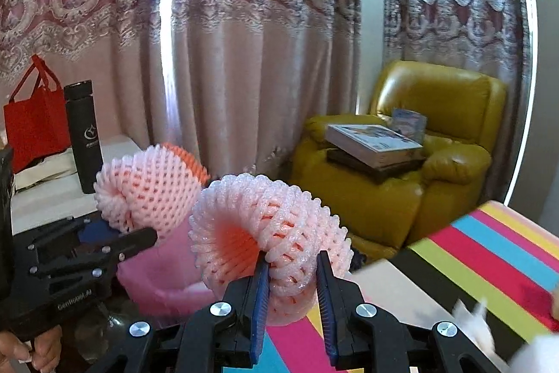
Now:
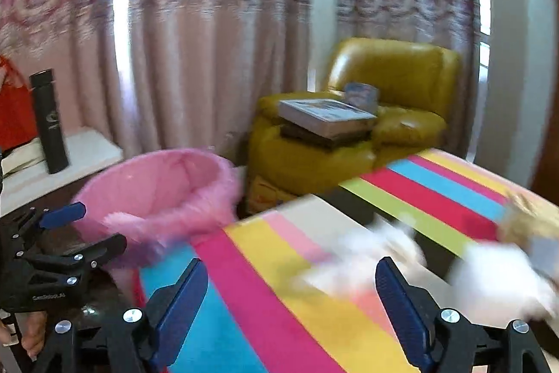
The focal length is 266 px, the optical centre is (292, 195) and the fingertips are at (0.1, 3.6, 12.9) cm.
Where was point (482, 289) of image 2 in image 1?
out of view
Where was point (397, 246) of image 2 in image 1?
[475, 335]
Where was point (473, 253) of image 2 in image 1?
[540, 344]
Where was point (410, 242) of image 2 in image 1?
[484, 327]
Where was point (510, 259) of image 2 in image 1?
out of view
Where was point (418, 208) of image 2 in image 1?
[481, 276]
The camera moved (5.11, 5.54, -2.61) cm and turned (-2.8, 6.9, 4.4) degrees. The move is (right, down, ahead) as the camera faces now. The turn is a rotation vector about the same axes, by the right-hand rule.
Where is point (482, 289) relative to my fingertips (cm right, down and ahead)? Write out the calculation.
Match in image 1: out of view, so can't triangulate
Estimated depth ≈ 14.6 cm
Right of the camera ≈ 13.6 cm
Down from the camera ≈ 6.8 cm
From the fingertips = (right, down, depth) − fingertips = (13.6, 6.8, 14.6) − (0.1, 3.6, 12.9) = (13.5, 3.2, 1.7) cm
Between the fingers? no
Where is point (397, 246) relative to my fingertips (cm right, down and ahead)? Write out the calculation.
Match in image 1: (475, 335)
Lens distortion: too large to triangulate
Estimated depth ≈ 19.5 cm
Right of the camera ≈ 8.3 cm
Down from the camera ≈ 4.0 cm
From the fingertips = (right, down, depth) − fingertips = (8.3, 4.0, 19.5) − (0.1, 3.6, 12.9) = (8.2, 0.4, 6.6) cm
Between the fingers? no
